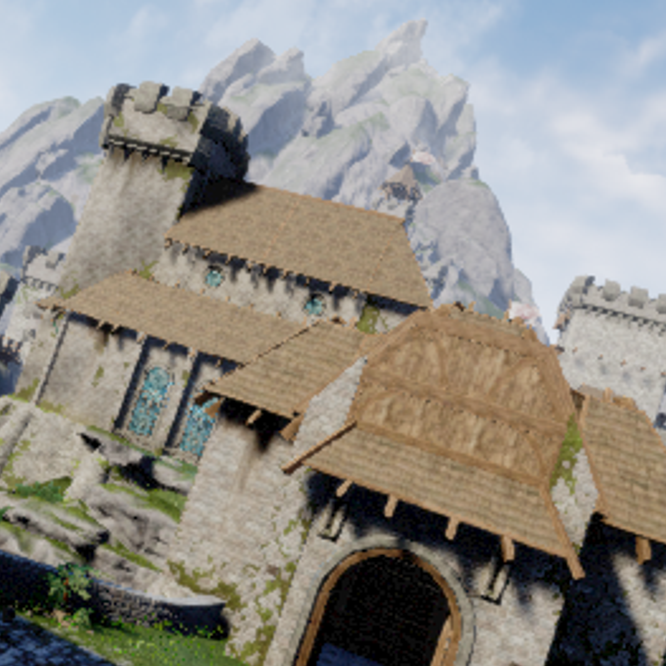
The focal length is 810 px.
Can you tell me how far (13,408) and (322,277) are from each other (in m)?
19.4

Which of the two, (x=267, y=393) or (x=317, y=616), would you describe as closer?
(x=317, y=616)

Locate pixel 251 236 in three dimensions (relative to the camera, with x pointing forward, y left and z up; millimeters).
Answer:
(46920, 4938, 5493)

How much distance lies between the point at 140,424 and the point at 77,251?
12.5 m

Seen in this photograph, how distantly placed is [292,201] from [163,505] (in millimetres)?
25695

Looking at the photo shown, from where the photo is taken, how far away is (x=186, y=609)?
19152mm

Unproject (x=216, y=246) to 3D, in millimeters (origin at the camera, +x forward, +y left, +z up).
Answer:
(46065, 6865, 4880)

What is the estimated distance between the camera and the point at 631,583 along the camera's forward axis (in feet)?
69.5

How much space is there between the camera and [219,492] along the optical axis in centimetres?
2243

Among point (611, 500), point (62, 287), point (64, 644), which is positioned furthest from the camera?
point (62, 287)

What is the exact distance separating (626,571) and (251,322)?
83.6 feet

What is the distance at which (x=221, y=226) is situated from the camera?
47358 mm

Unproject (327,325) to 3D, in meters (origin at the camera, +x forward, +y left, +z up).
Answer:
(24.69, 0.34, 0.20)

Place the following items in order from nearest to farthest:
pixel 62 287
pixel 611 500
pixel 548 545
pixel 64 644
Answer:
pixel 64 644 → pixel 548 545 → pixel 611 500 → pixel 62 287

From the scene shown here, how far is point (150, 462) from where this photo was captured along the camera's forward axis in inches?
1441

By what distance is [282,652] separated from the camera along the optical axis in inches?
729

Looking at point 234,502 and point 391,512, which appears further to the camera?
point 234,502

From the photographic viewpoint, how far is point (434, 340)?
19828mm

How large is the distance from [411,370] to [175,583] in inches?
349

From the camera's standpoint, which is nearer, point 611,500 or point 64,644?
point 64,644

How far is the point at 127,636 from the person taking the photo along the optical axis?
1668cm

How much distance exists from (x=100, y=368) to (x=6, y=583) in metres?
26.6

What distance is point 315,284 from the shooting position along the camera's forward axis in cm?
4540
